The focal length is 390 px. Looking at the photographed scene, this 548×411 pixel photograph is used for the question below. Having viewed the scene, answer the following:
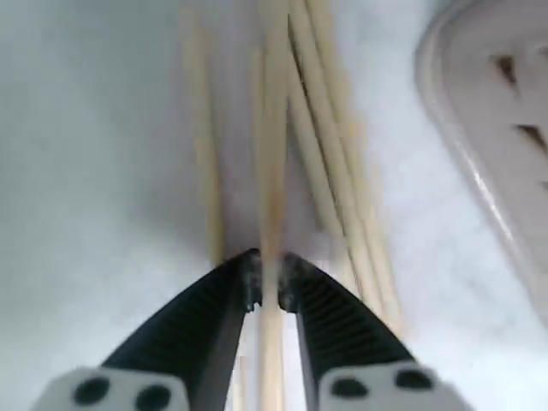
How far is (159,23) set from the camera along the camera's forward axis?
10.9cm

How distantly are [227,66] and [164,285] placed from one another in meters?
0.073

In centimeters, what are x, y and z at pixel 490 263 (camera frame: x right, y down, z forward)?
(7.3, 2.0, 13.6)

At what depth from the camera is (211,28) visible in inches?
4.42

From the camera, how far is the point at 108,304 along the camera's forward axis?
0.128 meters

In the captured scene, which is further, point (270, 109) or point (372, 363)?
point (270, 109)

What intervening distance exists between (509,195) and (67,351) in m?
0.155

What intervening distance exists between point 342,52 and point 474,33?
38mm

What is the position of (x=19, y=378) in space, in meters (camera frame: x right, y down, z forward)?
(-0.089, 0.058, 0.130)

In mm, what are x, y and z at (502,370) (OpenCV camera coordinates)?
(83, 62, 147)

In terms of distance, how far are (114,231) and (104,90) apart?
1.69 inches

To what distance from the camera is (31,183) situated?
0.382 ft

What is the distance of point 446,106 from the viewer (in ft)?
0.398

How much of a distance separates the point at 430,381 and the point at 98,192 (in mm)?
103

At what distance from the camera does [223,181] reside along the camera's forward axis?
0.403ft

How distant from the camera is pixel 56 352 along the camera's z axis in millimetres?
129

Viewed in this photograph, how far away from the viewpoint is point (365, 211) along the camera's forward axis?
0.129m

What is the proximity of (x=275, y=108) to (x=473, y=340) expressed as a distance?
4.34 inches

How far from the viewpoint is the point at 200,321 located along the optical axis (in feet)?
0.326

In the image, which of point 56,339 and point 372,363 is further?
point 56,339

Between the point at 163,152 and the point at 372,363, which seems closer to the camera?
the point at 372,363
